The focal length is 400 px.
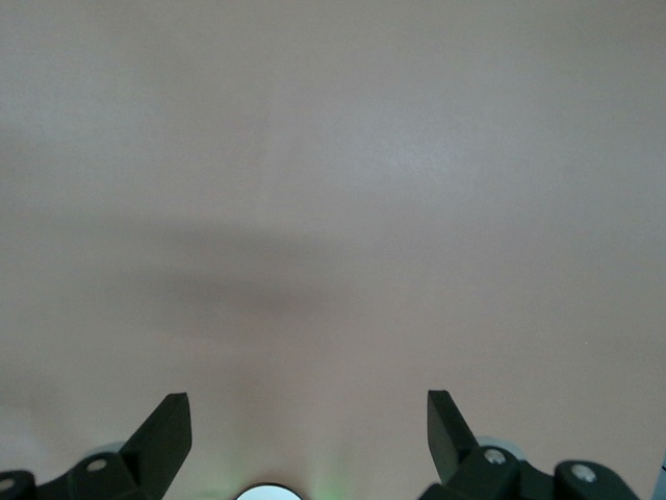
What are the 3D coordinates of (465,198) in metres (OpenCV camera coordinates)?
(0.207, -0.084, 0.639)

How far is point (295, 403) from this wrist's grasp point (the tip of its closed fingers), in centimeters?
58.2

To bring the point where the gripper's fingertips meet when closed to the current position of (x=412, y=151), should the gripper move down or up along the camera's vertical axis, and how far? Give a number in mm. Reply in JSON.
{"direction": "up", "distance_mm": 216}

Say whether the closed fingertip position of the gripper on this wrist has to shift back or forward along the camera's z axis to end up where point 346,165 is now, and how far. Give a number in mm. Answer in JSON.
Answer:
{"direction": "forward", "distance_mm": 471}

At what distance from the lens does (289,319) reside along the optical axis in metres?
0.679

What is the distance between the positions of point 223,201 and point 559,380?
643mm

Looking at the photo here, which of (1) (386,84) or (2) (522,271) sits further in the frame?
(2) (522,271)

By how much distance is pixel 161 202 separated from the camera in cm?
65.0

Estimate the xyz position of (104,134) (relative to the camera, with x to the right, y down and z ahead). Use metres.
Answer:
(-0.367, -0.185, 0.634)

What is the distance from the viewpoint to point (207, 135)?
63.2 cm

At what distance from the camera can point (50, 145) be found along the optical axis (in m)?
0.638

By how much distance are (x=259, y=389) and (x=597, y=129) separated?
69.3 cm

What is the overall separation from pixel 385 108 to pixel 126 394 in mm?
656

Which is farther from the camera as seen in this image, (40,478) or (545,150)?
(40,478)

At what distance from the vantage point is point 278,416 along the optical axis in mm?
710

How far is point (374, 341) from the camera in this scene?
682 millimetres

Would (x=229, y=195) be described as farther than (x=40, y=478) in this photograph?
No

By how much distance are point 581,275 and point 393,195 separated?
336 millimetres

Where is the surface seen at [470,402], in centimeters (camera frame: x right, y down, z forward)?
(23.5, 26.3, 69.7)

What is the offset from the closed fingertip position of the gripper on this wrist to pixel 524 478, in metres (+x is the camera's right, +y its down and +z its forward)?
(0.058, -0.003, -0.064)

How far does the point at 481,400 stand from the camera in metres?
0.696

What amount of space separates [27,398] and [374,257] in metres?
0.665

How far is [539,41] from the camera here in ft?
1.961

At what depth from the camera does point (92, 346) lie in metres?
0.694

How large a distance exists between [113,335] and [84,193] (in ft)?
0.804
